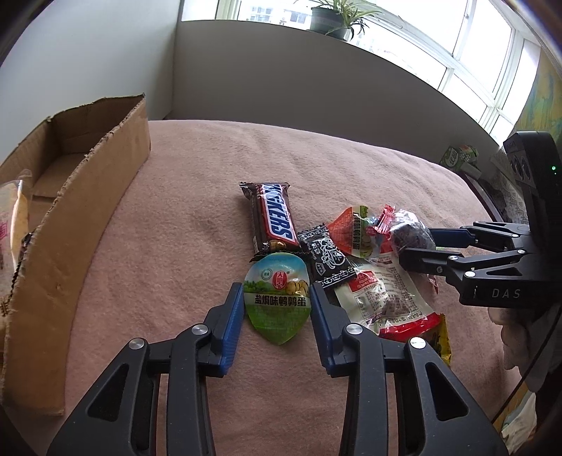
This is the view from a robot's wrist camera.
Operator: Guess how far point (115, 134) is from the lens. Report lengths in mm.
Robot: Its depth is about 106 millimetres.
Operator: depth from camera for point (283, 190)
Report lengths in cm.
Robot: Approximately 16.4 centimetres.
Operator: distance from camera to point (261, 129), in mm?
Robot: 253 millimetres from the camera.
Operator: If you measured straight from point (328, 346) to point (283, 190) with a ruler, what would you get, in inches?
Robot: It's about 4.8 inches.
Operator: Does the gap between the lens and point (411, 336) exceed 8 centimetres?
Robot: yes
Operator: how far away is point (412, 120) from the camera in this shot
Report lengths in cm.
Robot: It's 60.4 centimetres away.
